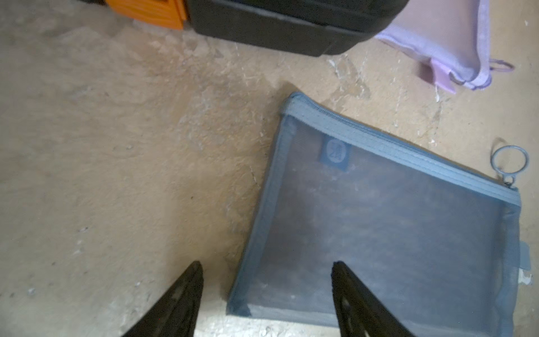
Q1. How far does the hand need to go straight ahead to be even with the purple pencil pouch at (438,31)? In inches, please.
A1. The purple pencil pouch at (438,31) is 4.7 in ahead.

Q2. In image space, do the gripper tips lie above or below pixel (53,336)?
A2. The gripper tips appear above pixel (53,336) in the 2D image.

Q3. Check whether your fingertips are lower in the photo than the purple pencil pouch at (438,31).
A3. Yes.

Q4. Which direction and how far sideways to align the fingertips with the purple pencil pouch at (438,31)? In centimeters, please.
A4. 13.7 cm right, approximately.

